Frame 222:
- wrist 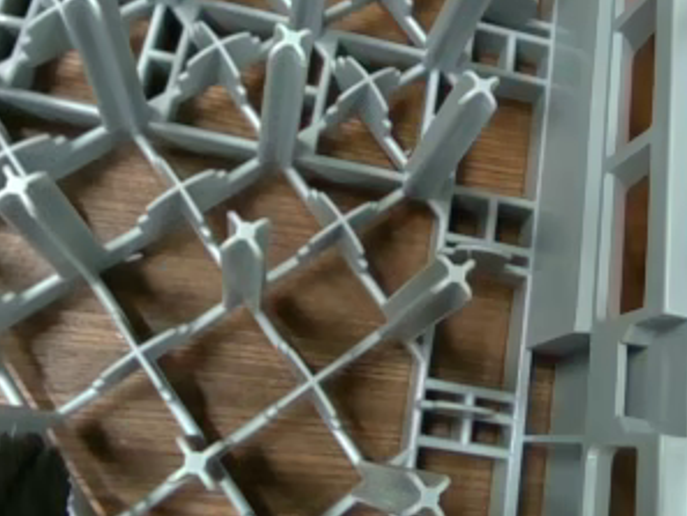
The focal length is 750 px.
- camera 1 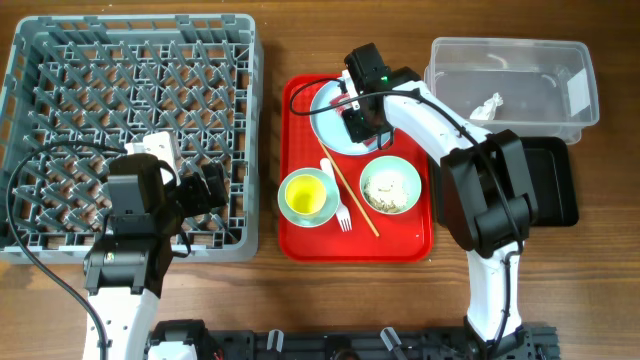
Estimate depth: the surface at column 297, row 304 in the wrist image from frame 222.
27.2 cm
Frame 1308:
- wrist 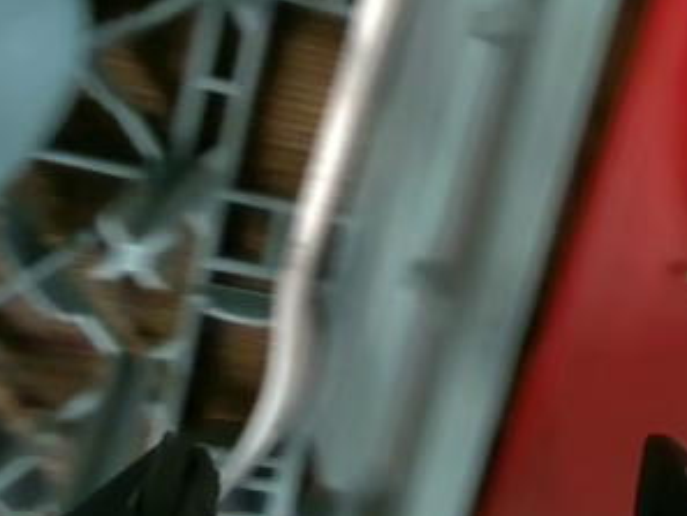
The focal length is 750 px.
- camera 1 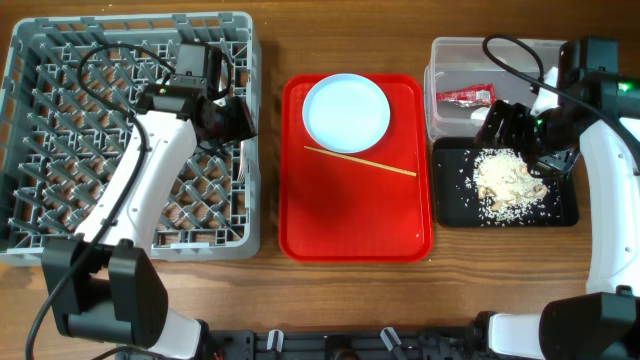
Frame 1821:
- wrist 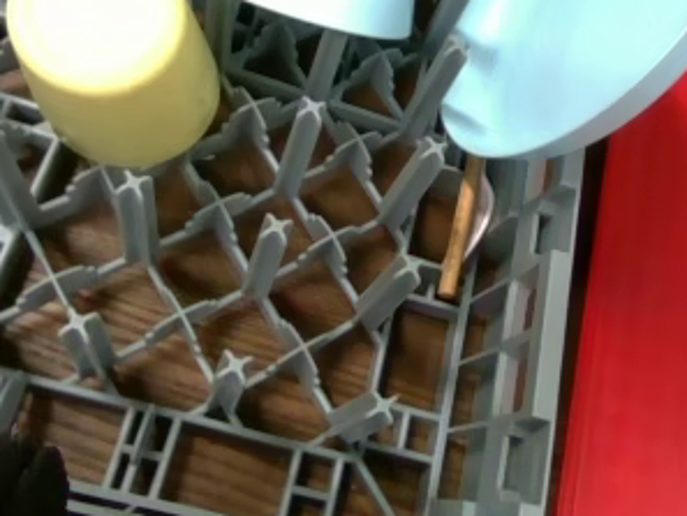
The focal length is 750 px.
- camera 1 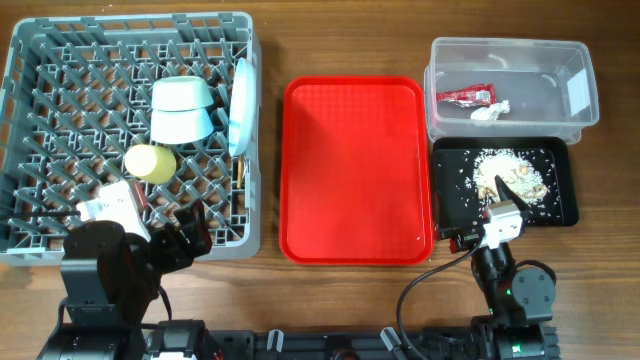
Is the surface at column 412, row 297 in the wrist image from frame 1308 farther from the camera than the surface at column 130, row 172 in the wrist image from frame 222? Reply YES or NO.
NO
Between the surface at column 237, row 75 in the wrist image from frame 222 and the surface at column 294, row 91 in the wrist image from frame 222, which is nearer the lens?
The surface at column 294, row 91 in the wrist image from frame 222
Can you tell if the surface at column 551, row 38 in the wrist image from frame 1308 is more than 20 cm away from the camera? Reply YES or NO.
NO
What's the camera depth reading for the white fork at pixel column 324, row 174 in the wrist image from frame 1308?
20.2 cm
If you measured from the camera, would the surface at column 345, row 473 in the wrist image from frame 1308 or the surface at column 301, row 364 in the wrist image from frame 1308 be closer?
The surface at column 345, row 473 in the wrist image from frame 1308
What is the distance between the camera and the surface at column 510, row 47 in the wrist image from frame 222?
29.2 cm
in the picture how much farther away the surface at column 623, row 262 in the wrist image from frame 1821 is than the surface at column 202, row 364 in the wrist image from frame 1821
7.1 cm
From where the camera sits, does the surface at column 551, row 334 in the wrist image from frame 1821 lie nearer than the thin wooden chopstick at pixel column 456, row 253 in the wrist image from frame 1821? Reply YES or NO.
YES
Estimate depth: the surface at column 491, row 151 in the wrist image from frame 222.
29.4 cm
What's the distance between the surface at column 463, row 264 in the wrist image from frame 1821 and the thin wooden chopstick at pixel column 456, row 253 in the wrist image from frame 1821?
1.8 cm
